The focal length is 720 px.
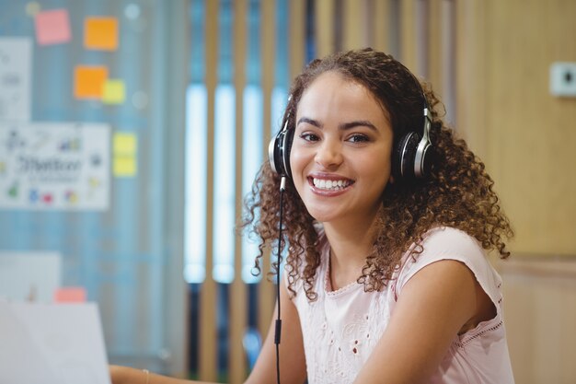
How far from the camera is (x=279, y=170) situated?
1419 mm

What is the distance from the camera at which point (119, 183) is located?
3000 mm

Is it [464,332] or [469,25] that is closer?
[464,332]

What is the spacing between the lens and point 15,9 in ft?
9.75

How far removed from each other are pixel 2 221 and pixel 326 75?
2.06 metres

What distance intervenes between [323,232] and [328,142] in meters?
0.31

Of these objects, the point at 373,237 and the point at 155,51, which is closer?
the point at 373,237

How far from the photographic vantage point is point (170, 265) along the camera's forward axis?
9.88 ft

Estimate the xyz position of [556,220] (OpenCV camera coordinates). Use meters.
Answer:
(1.08, 0.11, 2.90)

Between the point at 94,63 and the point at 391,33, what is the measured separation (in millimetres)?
1282

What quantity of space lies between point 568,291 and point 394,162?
119 cm

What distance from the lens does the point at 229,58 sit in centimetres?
327

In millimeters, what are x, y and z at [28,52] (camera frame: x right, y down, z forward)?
(-1069, -574, 2980)

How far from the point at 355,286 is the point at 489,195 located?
0.30 meters

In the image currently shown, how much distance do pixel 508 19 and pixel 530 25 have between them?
9 centimetres

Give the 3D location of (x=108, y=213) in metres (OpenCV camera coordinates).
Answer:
(-0.75, 0.09, 2.99)

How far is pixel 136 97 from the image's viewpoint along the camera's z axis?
119 inches

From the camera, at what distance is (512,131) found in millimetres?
2912

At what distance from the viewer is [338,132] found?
4.17 ft

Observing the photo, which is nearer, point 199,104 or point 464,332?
point 464,332

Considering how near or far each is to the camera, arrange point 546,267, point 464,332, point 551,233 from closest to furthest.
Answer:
1. point 464,332
2. point 546,267
3. point 551,233

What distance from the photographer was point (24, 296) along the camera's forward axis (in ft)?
9.64

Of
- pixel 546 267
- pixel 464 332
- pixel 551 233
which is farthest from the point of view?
pixel 551 233
